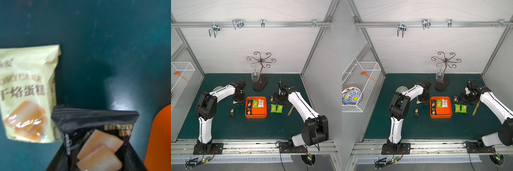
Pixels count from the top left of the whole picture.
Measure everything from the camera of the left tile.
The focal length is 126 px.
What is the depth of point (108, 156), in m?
0.070
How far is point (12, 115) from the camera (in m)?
0.087
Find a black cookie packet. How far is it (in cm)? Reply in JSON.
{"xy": [98, 151], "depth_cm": 7.0}
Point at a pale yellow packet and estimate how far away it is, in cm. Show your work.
Location: (24, 93)
Endpoints: (17, 48), (23, 141)
Size in the image = sqrt((23 - 17)^2 + (141 - 48)^2) = 93 px
Physical size ≈ 6.4 cm
Distance from the camera = focal length * physical size / size in the image = 126 * 6.4 / 93 = 8.7 cm
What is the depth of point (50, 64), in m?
0.084
